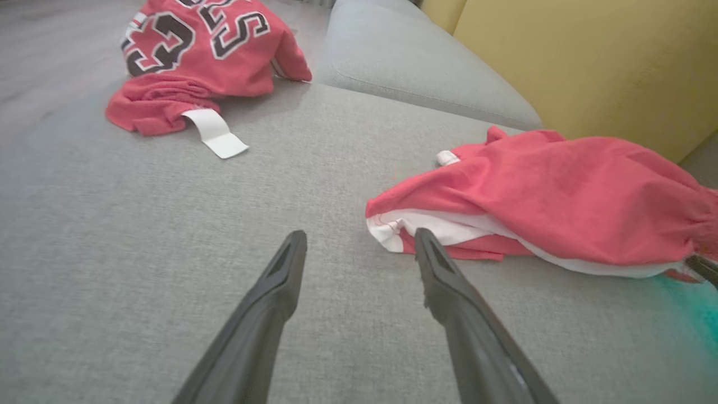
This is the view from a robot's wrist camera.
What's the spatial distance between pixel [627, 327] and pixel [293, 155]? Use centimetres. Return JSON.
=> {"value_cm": 29}
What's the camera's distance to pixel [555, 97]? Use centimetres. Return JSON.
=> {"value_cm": 69}
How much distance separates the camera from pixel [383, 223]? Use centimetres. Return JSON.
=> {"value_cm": 18}
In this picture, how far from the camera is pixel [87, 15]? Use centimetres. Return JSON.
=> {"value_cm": 137}
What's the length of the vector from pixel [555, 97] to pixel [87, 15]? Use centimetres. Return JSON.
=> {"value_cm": 223}
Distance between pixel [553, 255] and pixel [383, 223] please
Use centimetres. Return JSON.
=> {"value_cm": 12}
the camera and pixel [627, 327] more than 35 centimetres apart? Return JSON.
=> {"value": false}
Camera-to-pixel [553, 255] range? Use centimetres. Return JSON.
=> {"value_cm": 19}
